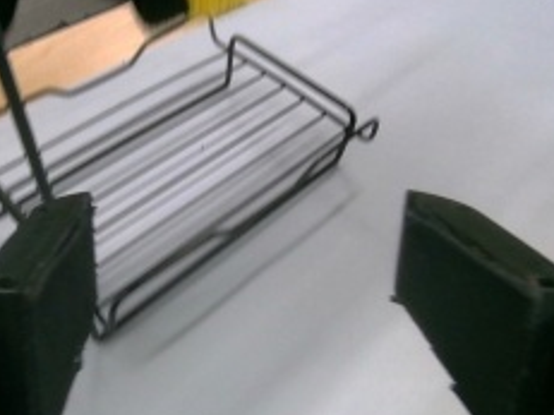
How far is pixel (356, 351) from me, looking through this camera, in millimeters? It's roughly 277 millimeters from the lens.
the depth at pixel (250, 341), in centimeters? The depth is 27.0 centimeters.
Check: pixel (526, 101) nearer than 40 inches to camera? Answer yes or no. yes
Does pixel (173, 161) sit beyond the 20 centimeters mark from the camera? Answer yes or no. yes
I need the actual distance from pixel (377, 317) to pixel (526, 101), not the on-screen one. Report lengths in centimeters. approx 24.4 centimeters
